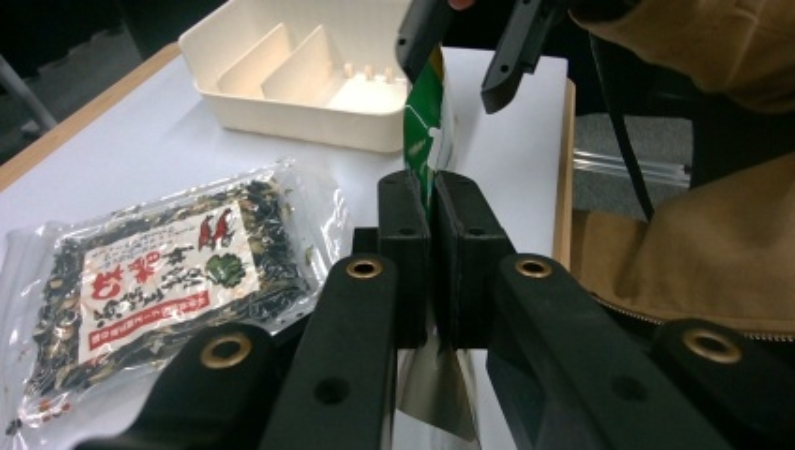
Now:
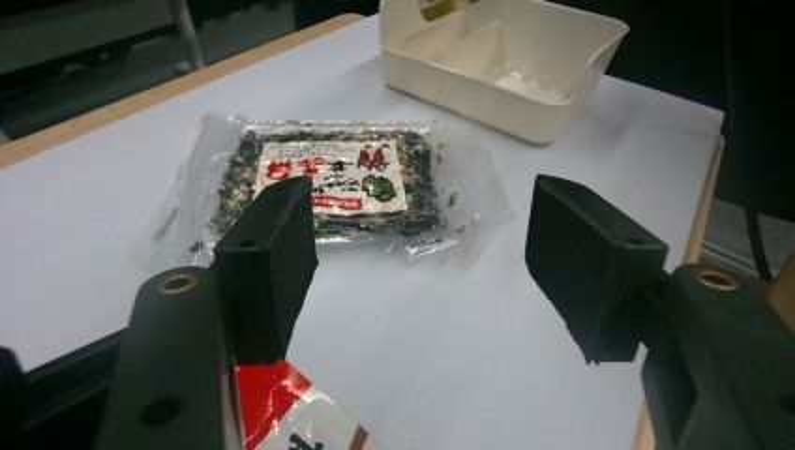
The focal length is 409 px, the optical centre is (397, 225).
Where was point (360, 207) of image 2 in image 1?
[208, 302]
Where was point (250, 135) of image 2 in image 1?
[67, 246]
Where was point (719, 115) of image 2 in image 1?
[562, 63]
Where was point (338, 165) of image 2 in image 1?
[176, 255]
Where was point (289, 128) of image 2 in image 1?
[114, 222]
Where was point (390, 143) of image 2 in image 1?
[233, 205]
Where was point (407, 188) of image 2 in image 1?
[257, 259]
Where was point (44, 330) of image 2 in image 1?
out of view
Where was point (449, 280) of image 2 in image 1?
hidden
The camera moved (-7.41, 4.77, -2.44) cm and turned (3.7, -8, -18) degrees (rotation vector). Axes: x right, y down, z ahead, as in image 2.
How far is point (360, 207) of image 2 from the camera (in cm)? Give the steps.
In image 1: (208, 302)
Lens distortion: small
Without the rotation = (208, 302) rotated by (-3.7, 8, 18) degrees = (254, 273)
Shift in x = 254 - 360 = -106 px
Pixels from centre = 254 - 397 = -143 px
Depth = (focal length · move right - pixels from centre · move ahead) / shift = (409 · (-7.41) - (-143) · (-2.44)) / (-106) = (-3030.69 - 348.92) / (-106) = -3379.61 / (-106) = 31.9 cm
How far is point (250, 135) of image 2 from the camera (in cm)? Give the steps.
In image 1: (67, 246)
Lens distortion: small
Without the rotation = (67, 246) rotated by (-3.7, 8, 18) degrees = (157, 184)
Shift in x = 157 - 250 = -93 px
Pixels from centre = 157 - 397 = -240 px
Depth = (focal length · move right - pixels from centre · move ahead) / shift = (409 · (-7.41) - (-240) · (-2.44)) / (-93) = (-3030.69 - 585.6) / (-93) = -3616.29 / (-93) = 38.9 cm
